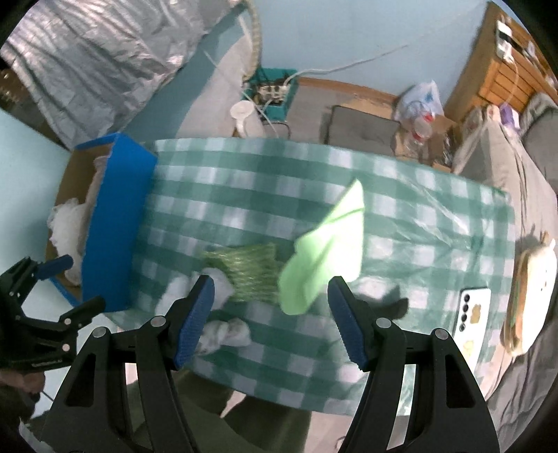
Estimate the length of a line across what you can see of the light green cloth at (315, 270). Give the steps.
True span ≈ 15.9 cm
Edge pixels: (280, 308), (364, 219)
Apparent span = sqrt((364 - 280)^2 + (308 - 219)^2) = 122 px
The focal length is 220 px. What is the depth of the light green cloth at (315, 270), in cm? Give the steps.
Depth = focal length * true span / apparent span = 220 * 15.9 / 122 = 28.7 cm
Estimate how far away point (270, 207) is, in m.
0.298
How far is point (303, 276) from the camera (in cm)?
26.4
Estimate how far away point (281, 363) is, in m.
0.247
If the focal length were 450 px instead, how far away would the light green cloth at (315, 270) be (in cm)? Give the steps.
Depth = focal length * true span / apparent span = 450 * 15.9 / 122 = 58.6 cm
